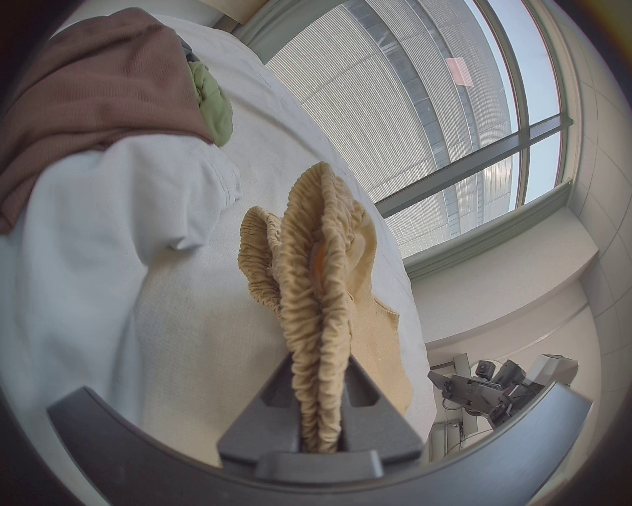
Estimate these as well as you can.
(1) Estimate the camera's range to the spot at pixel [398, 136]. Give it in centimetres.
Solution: 96.5 centimetres
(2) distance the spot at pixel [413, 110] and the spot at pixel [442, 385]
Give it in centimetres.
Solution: 139.1 centimetres
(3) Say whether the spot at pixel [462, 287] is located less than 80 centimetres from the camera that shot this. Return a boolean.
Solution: false
